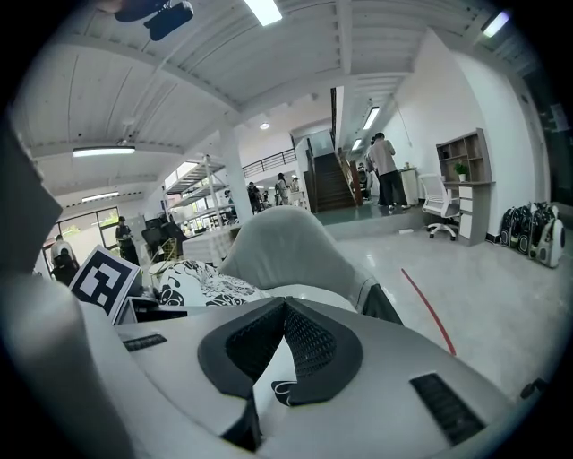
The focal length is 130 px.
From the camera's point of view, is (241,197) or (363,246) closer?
(363,246)

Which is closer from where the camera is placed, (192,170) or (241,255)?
(241,255)

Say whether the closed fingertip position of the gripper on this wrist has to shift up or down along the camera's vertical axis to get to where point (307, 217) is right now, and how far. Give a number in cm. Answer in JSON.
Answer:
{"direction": "up", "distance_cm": 8.8}

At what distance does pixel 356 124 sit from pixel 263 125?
14.110ft

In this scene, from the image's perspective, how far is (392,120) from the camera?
2177mm

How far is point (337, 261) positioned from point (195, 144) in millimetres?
3490

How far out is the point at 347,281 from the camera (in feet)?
0.895

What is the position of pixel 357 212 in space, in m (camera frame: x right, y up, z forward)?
(1.423, 0.345, 2.552)

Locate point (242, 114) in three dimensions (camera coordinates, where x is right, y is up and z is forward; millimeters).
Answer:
(-810, 2072, 1926)

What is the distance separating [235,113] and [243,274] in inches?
107.52

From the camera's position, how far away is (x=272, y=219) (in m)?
0.425

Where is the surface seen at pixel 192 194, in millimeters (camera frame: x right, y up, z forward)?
(-1723, 654, 2138)

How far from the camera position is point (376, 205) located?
2834 mm

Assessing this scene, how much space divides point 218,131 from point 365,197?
14.865 feet

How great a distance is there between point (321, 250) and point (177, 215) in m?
3.196

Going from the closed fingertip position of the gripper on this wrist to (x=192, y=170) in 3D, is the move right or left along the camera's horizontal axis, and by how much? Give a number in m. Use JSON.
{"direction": "left", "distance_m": 1.630}

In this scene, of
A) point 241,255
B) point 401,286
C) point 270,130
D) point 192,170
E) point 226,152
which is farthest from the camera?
point 270,130

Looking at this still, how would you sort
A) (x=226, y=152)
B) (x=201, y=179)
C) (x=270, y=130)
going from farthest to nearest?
(x=270, y=130)
(x=201, y=179)
(x=226, y=152)

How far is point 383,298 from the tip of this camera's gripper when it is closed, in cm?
17.7

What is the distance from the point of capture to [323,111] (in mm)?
5043

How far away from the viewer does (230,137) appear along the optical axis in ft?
7.141

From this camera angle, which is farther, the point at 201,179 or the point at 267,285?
the point at 201,179

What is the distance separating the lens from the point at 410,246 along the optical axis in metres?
1.296

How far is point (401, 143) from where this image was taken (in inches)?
86.65

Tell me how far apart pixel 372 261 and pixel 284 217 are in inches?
51.89

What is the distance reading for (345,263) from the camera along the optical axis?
0.937 ft

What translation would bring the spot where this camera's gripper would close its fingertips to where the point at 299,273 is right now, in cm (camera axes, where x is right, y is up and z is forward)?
(4.4, -8.2, 29.7)
